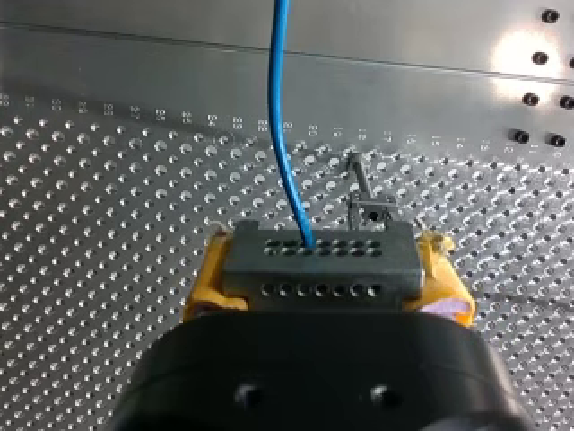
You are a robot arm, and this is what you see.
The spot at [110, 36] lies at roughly 41cm from the camera.
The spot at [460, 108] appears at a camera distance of 42cm.
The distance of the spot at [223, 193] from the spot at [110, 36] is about 14cm.
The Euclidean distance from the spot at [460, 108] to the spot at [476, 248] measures 12cm.
